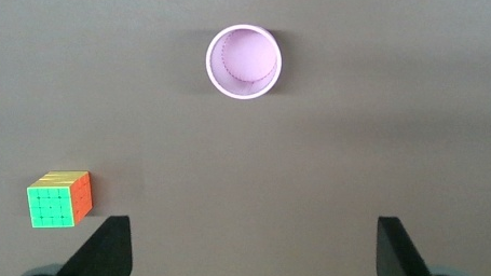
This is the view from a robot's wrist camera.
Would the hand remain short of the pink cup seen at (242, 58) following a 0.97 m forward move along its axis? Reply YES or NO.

NO.

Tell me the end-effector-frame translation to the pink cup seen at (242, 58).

44 mm to the left, 62 mm up and 435 mm forward.

